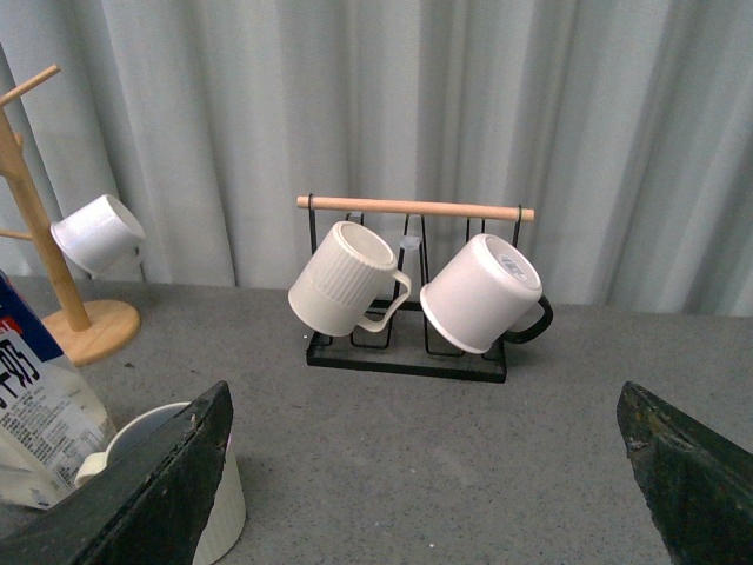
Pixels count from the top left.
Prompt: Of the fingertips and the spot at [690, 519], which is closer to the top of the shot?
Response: The fingertips.

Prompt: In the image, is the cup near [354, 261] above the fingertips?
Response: Yes.

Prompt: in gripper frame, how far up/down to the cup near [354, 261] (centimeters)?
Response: Down by 13.1 centimetres.

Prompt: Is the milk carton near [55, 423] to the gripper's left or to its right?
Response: Left.

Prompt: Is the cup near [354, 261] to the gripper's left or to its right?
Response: Left.

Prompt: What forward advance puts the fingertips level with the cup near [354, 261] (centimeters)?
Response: 32.1 centimetres.

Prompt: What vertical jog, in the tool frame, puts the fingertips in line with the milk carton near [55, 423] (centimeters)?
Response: Down by 18.1 centimetres.

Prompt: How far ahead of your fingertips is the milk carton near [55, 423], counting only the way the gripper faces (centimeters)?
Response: 16.3 centimetres.

